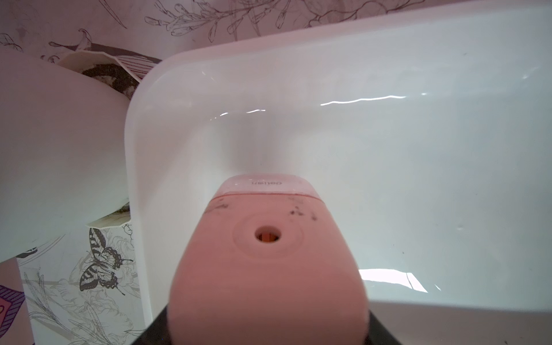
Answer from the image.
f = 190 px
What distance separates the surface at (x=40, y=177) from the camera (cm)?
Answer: Somewhere near 11.4 cm.
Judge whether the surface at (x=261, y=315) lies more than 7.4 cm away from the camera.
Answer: No
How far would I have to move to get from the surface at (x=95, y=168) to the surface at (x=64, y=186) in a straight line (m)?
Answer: Approximately 0.022 m.
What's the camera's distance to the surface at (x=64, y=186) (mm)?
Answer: 128 mm from the camera.
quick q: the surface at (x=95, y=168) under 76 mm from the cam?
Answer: No
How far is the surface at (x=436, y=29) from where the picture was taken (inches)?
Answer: About 3.5 in from the camera.
